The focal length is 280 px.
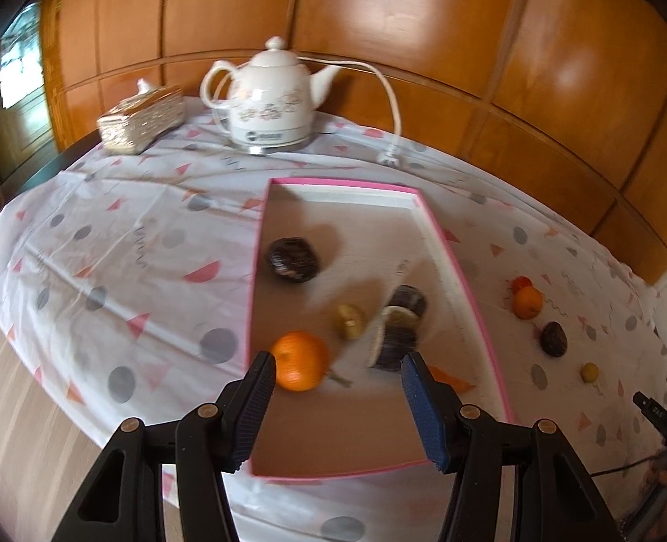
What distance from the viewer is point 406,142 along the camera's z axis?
1.528 feet

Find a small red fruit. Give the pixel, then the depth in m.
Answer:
(521, 281), 0.285 m

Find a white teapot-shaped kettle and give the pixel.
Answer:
(272, 98)

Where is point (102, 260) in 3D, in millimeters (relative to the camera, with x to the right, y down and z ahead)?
(-260, -15, 231)

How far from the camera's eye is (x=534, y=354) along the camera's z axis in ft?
0.776

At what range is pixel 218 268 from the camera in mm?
248

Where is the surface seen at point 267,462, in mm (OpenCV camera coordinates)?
(-44, 124, 144)

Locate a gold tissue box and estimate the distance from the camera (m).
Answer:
[142, 119], 0.369 m

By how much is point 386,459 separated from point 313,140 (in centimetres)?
48.4

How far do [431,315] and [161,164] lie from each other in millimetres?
448

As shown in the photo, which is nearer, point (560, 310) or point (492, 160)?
point (560, 310)

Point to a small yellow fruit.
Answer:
(590, 372)

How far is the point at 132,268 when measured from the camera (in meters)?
0.232

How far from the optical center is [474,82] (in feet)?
1.174

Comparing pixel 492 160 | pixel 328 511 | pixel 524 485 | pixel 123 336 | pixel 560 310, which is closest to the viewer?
pixel 524 485

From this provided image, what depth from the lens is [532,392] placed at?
20.4 cm

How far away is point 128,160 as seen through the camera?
0.377 m

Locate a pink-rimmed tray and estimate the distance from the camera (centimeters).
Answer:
(448, 250), 26.7 centimeters

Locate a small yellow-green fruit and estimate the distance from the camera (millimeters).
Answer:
[349,322], 203 millimeters

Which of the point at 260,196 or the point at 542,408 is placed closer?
the point at 542,408

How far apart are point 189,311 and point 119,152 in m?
0.445

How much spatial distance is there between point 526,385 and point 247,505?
269 millimetres

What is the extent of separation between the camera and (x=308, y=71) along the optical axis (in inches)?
14.34
